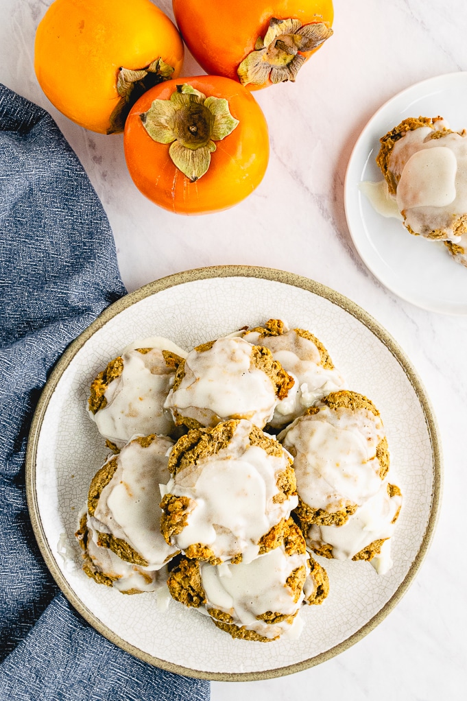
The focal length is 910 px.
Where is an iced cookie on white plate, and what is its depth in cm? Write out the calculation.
Position in the image: (254, 590)
Edge pixels: (174, 597), (327, 581)
Size in pixels = sqrt((327 - 174)^2 + (597 - 581)^2) = 154 px
True size ≈ 7.9 cm
Distance from the camera = focal length * true size / size in pixels = 910 * 7.9 / 154 = 46.7 cm
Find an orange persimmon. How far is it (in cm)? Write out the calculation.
Position in the image: (197, 145)
Edge pixels: (125, 153), (267, 136)
Size in pixels = sqrt((267 - 125)^2 + (153 - 136)^2) = 143 px
True size ≈ 7.3 cm
Distance from the camera = focal length * true size / size in pixels = 910 * 7.3 / 143 = 46.5 cm
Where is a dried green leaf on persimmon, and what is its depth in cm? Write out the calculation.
Position in the image: (189, 127)
Edge pixels: (170, 95), (210, 162)
Size in pixels = sqrt((210 - 170)^2 + (162 - 95)^2) = 78 px
True size ≈ 3.9 cm
Distance from the camera = focal length * true size / size in pixels = 910 * 3.9 / 78 = 45.5 cm
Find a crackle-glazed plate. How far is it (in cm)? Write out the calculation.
Position in the image: (189, 328)
Edge pixels: (175, 670), (284, 275)
Size in pixels = sqrt((284 - 175)^2 + (670 - 275)^2) = 410 px
True size ≈ 23.1 cm
Distance from the camera = focal length * true size / size in pixels = 910 * 23.1 / 410 = 51.3 cm
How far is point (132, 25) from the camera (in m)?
0.461
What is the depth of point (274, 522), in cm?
43.3
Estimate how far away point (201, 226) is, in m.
0.541
